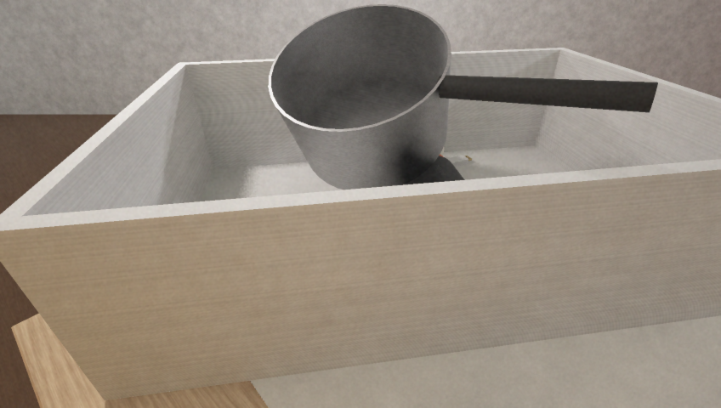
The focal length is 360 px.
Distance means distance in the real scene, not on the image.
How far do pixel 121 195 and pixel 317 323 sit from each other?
20.5 centimetres

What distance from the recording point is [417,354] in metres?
0.32

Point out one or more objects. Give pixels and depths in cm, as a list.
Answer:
- pot (388, 79): 52.7 cm

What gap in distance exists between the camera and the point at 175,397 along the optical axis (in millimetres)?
294

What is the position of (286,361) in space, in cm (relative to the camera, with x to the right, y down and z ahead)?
(-6.0, 12.8, 29.7)

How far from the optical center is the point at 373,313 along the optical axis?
0.28 metres

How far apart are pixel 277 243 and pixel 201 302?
7.2 centimetres

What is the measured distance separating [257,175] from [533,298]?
0.44m

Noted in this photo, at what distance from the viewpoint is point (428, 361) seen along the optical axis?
31.7 cm

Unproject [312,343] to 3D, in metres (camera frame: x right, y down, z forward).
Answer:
(-0.038, 0.111, 0.289)

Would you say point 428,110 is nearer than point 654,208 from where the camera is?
No

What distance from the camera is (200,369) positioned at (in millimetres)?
286

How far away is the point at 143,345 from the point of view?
26.2 cm

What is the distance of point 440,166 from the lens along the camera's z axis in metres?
0.44

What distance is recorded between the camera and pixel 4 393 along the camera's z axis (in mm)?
1135

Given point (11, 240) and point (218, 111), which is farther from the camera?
point (218, 111)

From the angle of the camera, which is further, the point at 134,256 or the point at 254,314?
the point at 254,314

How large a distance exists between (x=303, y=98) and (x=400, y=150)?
0.18 meters
